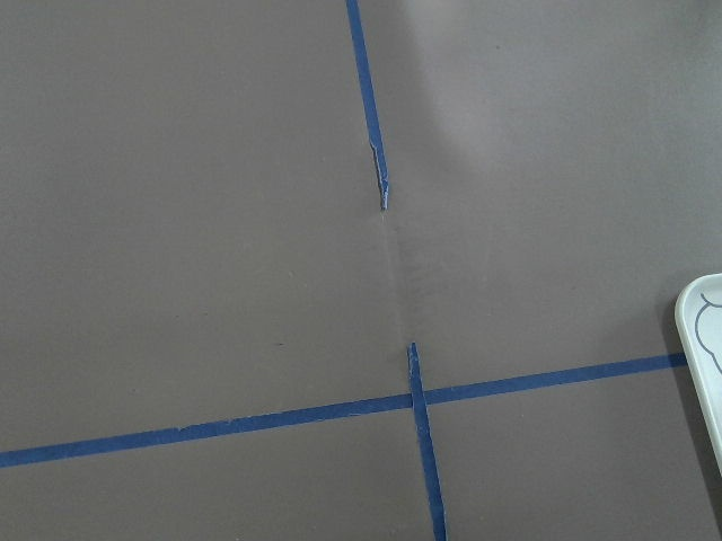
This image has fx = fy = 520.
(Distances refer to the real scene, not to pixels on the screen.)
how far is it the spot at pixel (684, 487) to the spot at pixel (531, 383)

Just about 0.128 m.

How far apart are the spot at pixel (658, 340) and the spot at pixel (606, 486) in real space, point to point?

About 0.116 m.

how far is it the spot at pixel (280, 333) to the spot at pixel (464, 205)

Close to 0.175 m.

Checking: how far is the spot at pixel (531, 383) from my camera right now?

The camera is 0.384 m from the spot at pixel (531, 383).

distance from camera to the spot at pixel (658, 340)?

Close to 0.399 m.

